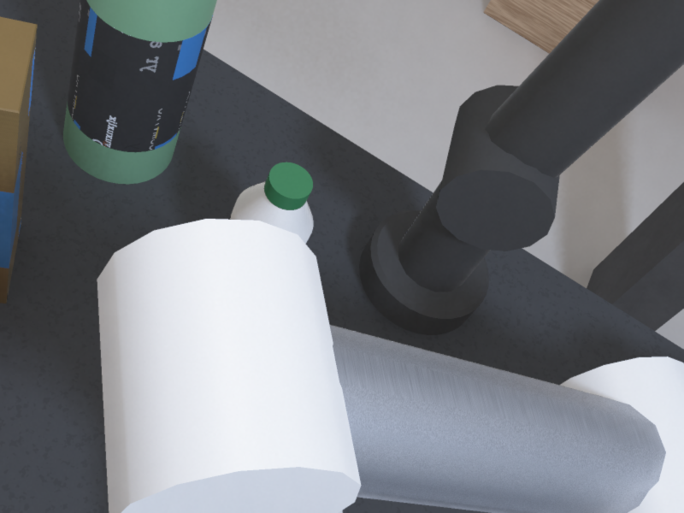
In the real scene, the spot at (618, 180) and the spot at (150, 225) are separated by 1.83 meters, point to point.
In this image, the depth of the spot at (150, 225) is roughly 0.70 meters.
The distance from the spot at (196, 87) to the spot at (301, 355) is 0.51 meters.
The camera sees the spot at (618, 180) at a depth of 2.31 meters.
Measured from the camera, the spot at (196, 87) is 0.79 meters away.
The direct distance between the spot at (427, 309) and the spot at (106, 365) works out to 0.39 meters.
